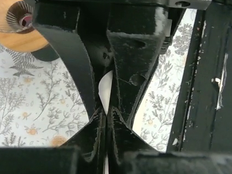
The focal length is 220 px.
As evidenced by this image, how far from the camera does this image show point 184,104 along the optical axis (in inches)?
19.77

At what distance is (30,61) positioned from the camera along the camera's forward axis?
49.9 centimetres

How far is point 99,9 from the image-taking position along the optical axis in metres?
0.09

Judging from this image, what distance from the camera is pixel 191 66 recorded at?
1.685 ft

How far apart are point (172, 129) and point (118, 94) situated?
0.40m

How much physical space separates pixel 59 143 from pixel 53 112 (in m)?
0.07

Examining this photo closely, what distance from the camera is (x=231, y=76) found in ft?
1.66

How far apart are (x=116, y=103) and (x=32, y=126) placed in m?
0.40

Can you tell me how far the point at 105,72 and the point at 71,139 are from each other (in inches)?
2.45

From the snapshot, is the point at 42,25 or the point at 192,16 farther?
the point at 192,16

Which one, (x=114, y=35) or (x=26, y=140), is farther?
(x=26, y=140)

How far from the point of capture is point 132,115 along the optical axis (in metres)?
0.14

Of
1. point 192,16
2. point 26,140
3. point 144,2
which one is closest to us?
point 144,2

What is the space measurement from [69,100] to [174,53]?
10.45 inches

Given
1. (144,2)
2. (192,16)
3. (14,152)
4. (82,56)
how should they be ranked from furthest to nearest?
(192,16) → (82,56) → (144,2) → (14,152)

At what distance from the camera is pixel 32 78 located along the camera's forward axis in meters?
0.49

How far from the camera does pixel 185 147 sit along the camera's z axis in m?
0.48

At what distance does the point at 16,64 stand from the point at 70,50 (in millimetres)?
446

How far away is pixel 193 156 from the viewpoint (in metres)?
0.03

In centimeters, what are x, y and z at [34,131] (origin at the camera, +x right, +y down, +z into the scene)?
(-18.1, 9.9, 48.0)

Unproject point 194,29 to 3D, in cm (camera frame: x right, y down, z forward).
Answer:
(18.8, -13.8, 52.6)

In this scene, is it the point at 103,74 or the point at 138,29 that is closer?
the point at 138,29

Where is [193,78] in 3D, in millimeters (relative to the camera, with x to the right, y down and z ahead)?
(178, -19, 507)
